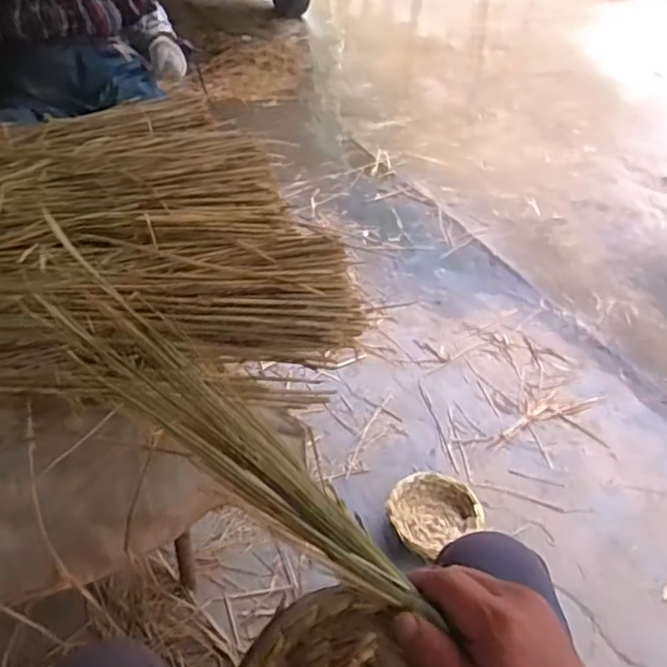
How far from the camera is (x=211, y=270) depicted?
2.641ft

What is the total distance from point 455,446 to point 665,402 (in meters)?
0.555

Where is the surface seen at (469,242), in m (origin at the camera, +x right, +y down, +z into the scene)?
(0.438, -0.292, 2.029)

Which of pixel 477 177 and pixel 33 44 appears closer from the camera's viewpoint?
pixel 33 44

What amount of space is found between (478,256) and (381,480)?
3.192 ft

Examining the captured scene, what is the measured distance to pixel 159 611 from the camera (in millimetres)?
1064

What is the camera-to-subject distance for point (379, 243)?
6.705 feet

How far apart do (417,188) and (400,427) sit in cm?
115.9

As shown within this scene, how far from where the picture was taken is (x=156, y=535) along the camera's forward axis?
2.888 ft

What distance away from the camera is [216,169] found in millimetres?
956

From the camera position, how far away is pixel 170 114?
3.686ft

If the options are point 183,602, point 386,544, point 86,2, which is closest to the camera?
point 183,602

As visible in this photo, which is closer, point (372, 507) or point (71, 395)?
point (71, 395)

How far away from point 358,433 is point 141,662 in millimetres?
858

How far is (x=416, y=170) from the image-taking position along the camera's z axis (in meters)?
2.404

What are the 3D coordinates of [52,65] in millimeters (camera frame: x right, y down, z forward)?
(-693, -662, 1554)

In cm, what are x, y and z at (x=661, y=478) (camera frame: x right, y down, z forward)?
(72.6, 32.2, 139.4)

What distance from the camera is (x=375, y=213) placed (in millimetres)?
2148

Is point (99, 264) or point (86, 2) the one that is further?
point (86, 2)

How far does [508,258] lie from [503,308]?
351 mm

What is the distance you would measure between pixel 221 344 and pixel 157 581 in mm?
559

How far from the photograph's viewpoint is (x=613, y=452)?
138.4 centimetres

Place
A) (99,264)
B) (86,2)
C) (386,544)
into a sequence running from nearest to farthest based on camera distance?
(99,264) < (386,544) < (86,2)
